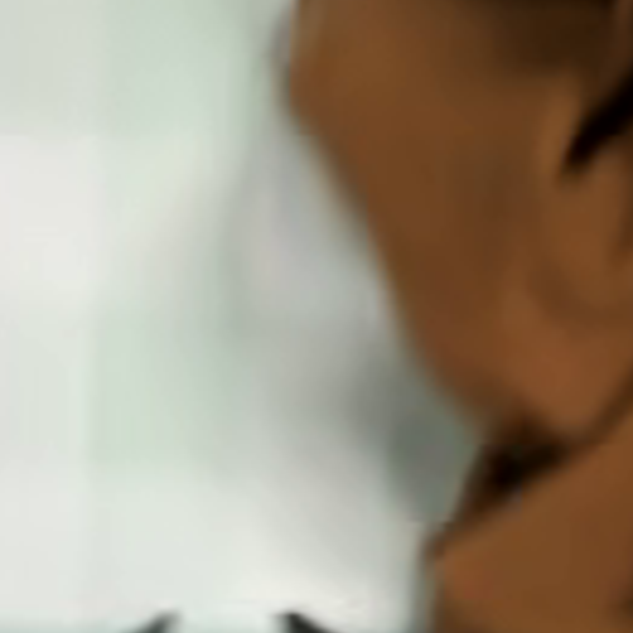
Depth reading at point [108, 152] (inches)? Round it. 12in
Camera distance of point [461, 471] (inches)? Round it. 13in
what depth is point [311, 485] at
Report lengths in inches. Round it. 12in
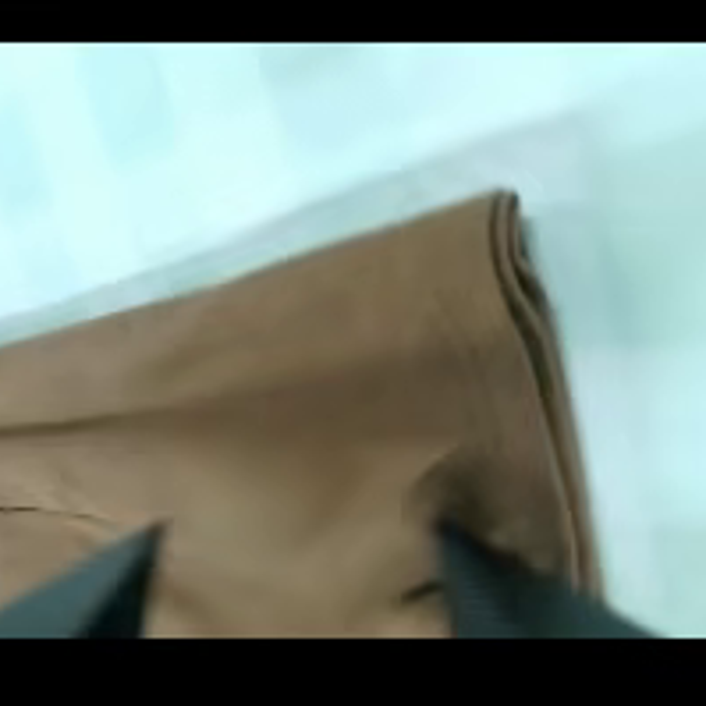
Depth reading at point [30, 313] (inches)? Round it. 14in
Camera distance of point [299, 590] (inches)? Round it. 10in
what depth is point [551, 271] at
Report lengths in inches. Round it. 8in
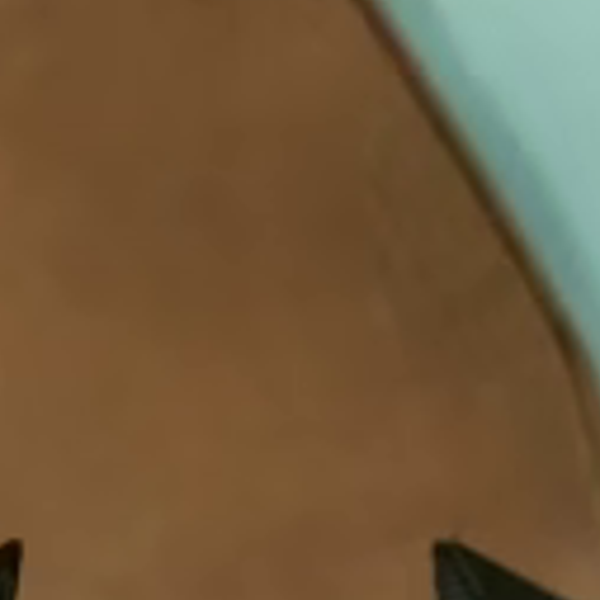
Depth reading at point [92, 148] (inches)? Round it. 9in
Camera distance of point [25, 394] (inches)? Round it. 11in
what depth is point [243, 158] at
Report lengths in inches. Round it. 9in
